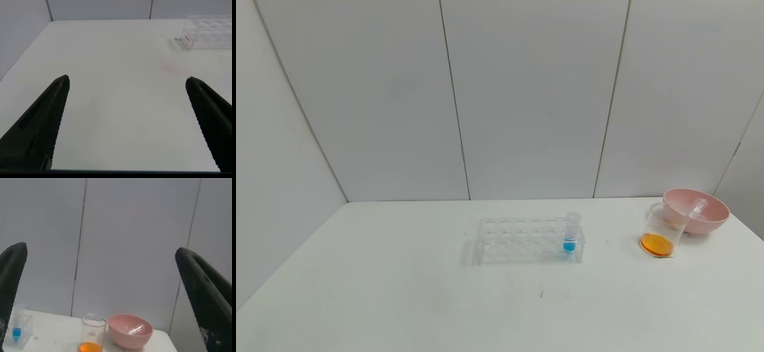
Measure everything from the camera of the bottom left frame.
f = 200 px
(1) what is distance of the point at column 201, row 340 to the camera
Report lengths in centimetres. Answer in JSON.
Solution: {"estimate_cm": 85.8}
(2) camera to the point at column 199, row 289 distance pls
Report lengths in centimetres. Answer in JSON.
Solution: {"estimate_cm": 9.9}
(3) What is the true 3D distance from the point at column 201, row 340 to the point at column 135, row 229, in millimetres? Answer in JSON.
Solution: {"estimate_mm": 510}
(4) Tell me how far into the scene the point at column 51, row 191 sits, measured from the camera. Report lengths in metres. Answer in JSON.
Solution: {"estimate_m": 0.712}
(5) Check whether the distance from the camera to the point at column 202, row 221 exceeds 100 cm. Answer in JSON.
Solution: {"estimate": false}
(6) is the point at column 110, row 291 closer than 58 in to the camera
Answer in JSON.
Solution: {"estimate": true}
